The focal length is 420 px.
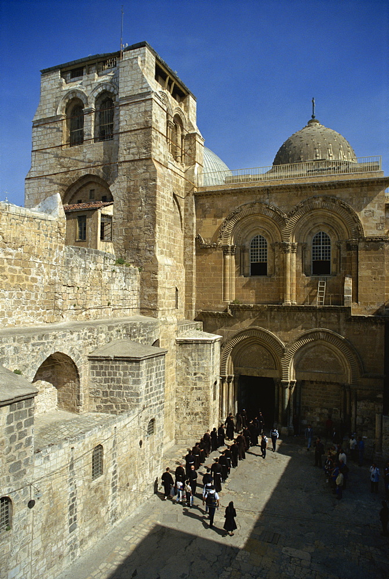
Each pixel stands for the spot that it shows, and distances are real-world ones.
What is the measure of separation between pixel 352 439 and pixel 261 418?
3330mm

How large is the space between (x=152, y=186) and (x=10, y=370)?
8.55 metres

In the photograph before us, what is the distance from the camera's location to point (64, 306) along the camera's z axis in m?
10.9

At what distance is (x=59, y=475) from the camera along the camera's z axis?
794 cm

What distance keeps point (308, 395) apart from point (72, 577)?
433 inches

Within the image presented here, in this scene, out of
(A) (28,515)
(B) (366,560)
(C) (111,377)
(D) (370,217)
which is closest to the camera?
(A) (28,515)

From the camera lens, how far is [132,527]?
959cm

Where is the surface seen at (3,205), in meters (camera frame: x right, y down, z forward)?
(-4.14, -1.82, 9.17)

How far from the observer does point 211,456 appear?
13.8 meters

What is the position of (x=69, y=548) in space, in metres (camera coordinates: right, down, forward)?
(-2.38, 4.93, 8.09)

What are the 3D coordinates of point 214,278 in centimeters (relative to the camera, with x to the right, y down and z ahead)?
(84, -45, 1762)

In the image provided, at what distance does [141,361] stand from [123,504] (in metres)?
3.33

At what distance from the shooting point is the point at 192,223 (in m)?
17.7

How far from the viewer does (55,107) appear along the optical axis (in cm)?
1655

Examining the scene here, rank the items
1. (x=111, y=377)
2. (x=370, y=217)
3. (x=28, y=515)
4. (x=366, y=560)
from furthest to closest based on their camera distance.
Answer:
(x=370, y=217)
(x=111, y=377)
(x=366, y=560)
(x=28, y=515)

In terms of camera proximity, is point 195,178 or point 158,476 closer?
point 158,476

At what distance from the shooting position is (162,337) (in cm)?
1441

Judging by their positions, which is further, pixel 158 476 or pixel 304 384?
pixel 304 384

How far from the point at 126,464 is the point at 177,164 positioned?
11.8 metres

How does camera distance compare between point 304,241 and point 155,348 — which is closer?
point 155,348

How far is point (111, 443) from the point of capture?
963 centimetres

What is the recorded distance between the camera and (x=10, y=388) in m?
6.99

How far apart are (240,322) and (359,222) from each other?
5.86 metres
